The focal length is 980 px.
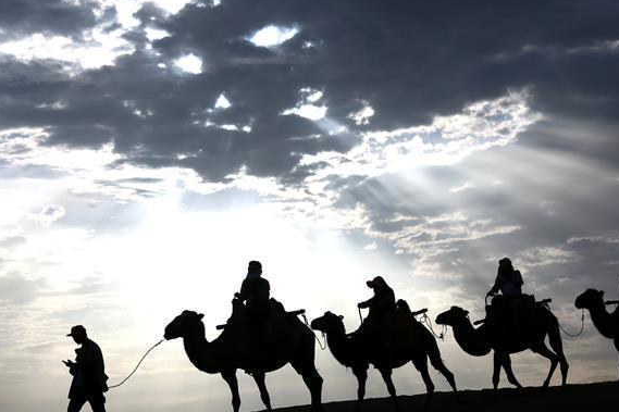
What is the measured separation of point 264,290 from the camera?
2038 cm

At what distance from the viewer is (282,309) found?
21.0 meters

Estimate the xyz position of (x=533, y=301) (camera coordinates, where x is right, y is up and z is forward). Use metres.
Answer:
(5.06, -2.17, 22.25)

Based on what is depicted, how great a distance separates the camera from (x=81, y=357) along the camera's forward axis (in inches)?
701

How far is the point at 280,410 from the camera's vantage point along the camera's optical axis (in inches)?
1166

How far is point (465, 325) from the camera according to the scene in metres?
23.8

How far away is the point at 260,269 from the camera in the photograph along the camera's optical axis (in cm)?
2041

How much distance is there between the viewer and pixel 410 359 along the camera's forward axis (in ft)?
71.9

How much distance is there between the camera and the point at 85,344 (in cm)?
1786

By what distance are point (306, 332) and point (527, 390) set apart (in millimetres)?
5478

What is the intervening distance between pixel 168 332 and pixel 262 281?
2.56 m

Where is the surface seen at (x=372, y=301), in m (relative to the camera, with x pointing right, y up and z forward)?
(1.40, -2.12, 21.75)

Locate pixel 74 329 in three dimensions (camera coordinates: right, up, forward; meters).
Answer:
(-4.34, -2.29, 18.06)

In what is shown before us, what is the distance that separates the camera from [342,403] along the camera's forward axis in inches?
1176
